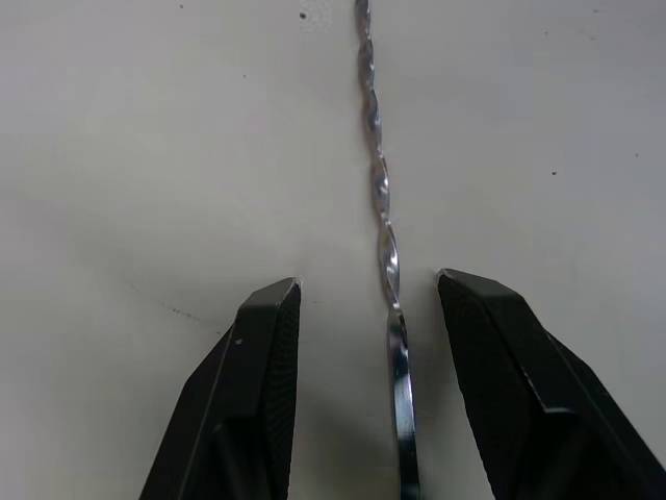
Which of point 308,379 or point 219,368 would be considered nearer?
point 219,368

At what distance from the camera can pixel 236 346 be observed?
6.7 centimetres

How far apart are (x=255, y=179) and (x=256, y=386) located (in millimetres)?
66

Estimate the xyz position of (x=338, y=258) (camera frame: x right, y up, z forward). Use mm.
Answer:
(2, -3, 105)

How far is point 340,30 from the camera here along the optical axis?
126 mm

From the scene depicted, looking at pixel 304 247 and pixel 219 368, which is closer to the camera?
pixel 219 368

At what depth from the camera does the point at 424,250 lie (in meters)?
0.105

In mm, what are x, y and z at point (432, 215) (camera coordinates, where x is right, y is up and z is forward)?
(26, 9, 107)

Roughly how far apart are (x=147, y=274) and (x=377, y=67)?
8.8 centimetres

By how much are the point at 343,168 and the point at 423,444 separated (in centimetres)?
7.1

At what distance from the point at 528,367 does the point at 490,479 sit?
0.027 metres

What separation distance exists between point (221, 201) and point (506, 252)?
0.076m

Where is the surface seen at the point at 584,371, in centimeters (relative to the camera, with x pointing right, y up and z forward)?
(3.9, -1.9, 6.2)

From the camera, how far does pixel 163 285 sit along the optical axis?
0.104 meters

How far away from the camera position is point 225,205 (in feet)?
0.361

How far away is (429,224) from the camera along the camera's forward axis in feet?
0.349

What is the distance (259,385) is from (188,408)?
0.037 ft

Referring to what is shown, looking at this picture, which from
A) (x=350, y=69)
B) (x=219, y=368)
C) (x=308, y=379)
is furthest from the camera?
(x=350, y=69)

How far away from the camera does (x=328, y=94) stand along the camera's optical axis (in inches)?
4.67

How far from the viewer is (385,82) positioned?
11.9 cm

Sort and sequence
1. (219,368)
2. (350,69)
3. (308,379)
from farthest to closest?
(350,69) → (308,379) → (219,368)

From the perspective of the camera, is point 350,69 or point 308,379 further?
point 350,69

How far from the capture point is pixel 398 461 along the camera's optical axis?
0.089 m
